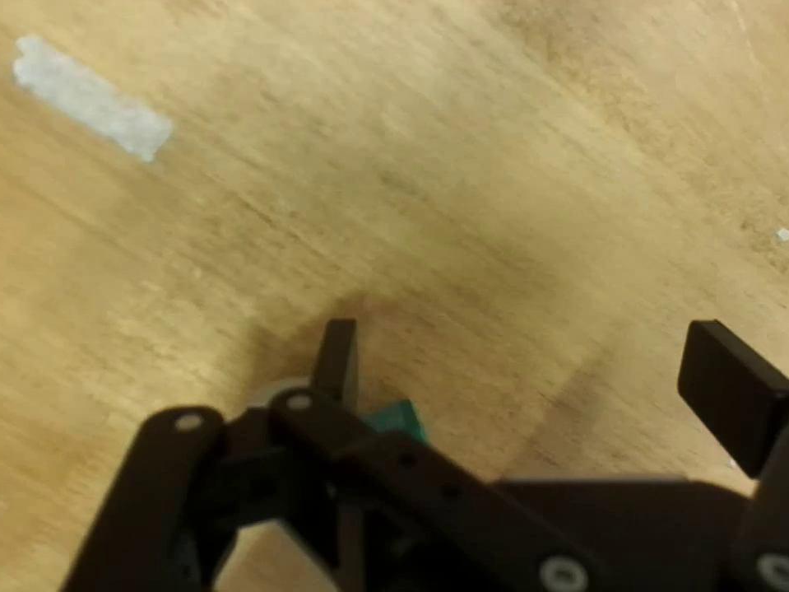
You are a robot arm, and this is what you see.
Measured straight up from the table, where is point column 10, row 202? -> Approximately 0mm
